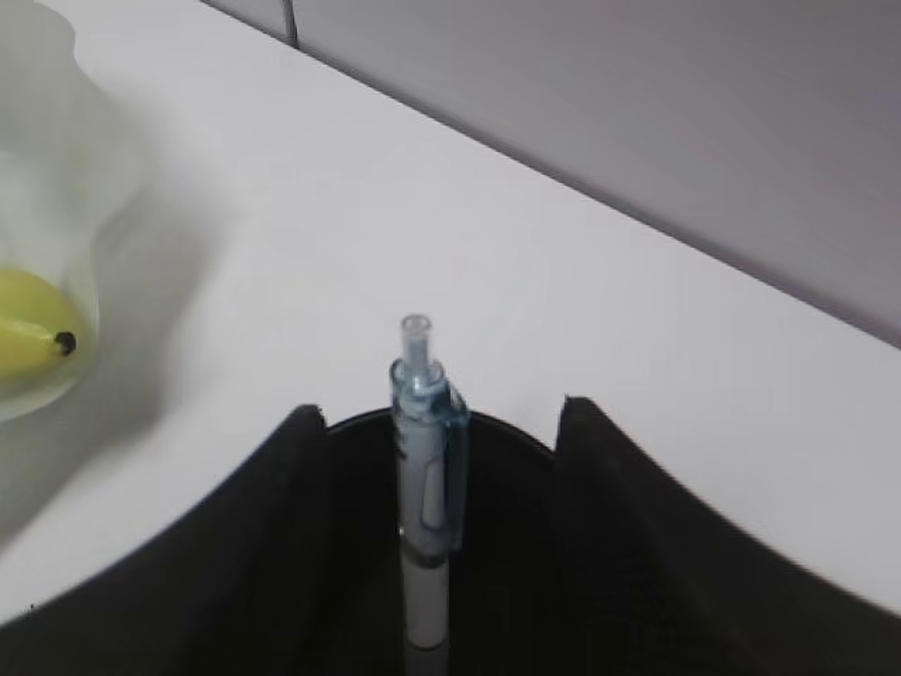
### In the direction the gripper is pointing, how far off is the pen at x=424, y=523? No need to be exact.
1 centimetre

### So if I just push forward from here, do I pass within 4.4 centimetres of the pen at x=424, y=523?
Yes

